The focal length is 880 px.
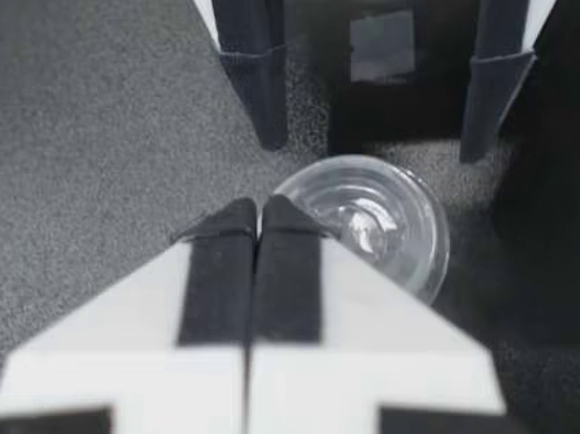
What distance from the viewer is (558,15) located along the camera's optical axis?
0.797 feet

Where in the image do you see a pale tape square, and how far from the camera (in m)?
(379, 44), 0.257 m

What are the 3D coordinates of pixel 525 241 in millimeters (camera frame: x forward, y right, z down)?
(218, 58, 6)

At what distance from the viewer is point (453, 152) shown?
0.23m

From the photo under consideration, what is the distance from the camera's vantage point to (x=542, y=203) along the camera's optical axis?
22.1 cm

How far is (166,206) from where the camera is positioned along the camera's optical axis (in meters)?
0.26

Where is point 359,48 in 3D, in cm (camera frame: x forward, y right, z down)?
(25.9, 2.0, -5.0)

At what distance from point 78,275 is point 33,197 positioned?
0.04m

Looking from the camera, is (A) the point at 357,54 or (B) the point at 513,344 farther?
(A) the point at 357,54

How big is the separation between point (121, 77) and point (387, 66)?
0.293 feet

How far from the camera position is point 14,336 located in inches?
10.03

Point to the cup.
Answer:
[376, 226]

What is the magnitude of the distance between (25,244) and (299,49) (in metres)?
0.10

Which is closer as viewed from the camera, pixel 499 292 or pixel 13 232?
pixel 499 292

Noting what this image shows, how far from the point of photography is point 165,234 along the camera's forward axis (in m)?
0.25

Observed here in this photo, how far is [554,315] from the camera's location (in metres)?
0.21

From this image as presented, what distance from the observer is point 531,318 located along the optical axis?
21.0 cm

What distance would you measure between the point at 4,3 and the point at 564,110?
0.20m
